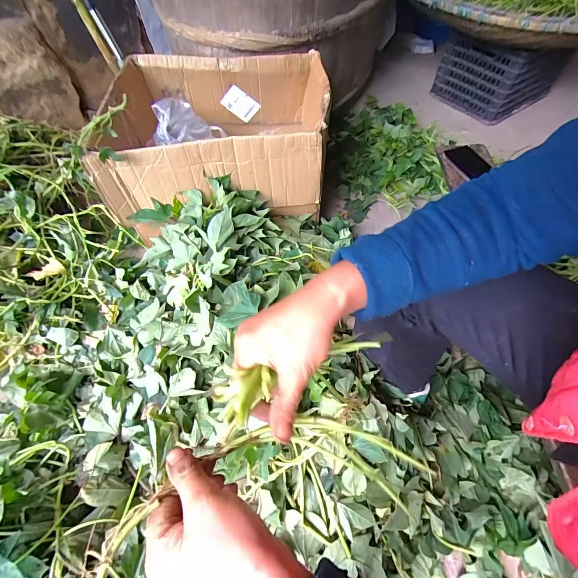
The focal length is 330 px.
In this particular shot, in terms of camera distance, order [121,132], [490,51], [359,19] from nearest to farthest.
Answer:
[121,132] → [359,19] → [490,51]

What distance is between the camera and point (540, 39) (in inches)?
40.43

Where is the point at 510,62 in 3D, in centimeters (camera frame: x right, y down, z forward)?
(86.8, -89.1, 127.6)

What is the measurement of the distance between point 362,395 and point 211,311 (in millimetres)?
330

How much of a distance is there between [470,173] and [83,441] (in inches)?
41.86

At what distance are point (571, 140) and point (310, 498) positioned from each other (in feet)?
1.963

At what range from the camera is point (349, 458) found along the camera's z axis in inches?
22.89

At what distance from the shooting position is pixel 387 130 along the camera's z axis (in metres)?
1.220

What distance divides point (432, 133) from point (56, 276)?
4.804 ft

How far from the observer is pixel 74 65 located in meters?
1.166

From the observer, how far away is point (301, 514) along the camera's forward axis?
21.60 inches

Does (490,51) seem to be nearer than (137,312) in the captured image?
No

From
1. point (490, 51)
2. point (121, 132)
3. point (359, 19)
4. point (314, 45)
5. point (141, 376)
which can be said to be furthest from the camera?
point (490, 51)

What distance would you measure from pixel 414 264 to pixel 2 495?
0.717 m

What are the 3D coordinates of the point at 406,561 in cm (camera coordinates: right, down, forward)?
(19.8, 46.0, 54.9)

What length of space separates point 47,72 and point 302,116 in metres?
0.820

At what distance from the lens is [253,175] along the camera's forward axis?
30.81 inches

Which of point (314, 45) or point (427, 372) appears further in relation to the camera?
point (314, 45)

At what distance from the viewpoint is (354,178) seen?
1130 mm

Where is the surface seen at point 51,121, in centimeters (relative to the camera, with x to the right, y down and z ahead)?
(-80.1, -56.5, 109.4)

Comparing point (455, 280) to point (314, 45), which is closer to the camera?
point (455, 280)

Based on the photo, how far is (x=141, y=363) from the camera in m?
0.737

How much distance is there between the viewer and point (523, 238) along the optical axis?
28.6 centimetres
